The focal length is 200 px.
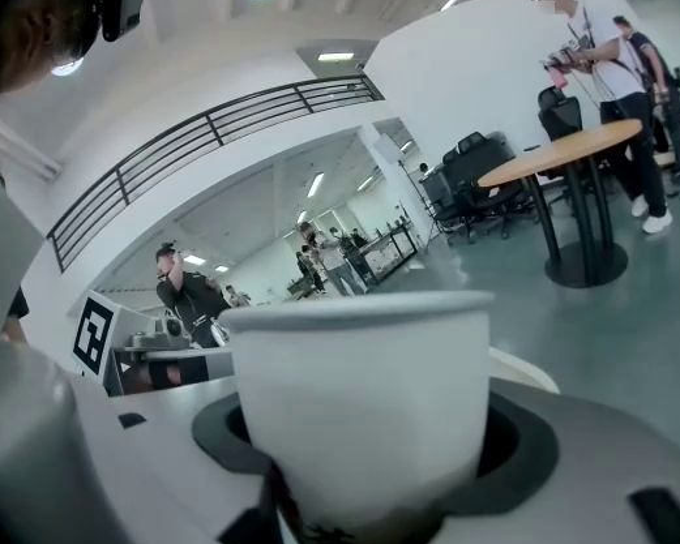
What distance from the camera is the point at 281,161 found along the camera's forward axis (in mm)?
2905

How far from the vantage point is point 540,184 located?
1.76 meters

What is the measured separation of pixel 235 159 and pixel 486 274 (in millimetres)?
3051

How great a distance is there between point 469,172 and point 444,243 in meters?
1.03

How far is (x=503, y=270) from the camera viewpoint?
4.040 feet

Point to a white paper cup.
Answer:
(360,388)

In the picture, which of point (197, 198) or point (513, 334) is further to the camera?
point (197, 198)

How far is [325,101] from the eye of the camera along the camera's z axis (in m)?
2.81

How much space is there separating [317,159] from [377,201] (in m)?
2.26

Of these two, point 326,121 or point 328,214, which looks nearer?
point 326,121

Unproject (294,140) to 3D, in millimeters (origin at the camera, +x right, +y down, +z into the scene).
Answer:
(-674, -1828, 2478)

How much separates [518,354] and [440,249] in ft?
6.67

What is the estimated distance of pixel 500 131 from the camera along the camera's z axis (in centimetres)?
173.6

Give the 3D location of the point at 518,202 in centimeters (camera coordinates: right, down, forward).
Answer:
(208.0, -85.0, 171.3)

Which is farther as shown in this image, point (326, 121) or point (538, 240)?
point (326, 121)

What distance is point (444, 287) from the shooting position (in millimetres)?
1646

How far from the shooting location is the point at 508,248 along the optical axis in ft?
4.59

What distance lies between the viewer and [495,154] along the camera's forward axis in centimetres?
161.0
